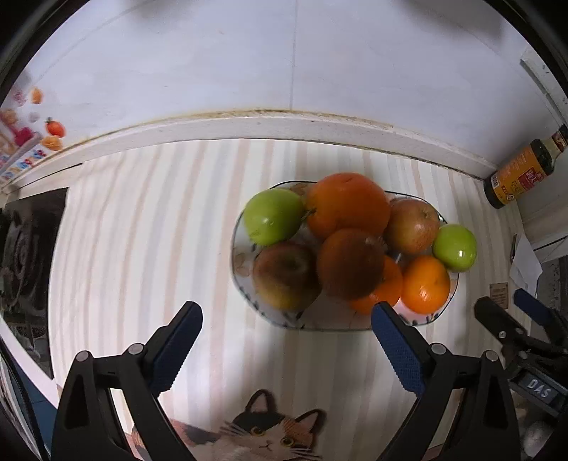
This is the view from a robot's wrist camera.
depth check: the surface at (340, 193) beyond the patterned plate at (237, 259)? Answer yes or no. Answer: no
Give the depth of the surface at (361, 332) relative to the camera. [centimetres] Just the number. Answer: 21.5
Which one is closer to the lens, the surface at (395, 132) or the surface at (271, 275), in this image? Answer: surface at (271, 275)
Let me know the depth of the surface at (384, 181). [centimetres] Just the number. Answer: 26.8
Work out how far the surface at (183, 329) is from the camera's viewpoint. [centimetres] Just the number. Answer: 8.5
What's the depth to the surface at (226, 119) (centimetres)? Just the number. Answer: 24.5
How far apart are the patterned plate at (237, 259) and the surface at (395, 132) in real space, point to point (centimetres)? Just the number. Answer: 26.3
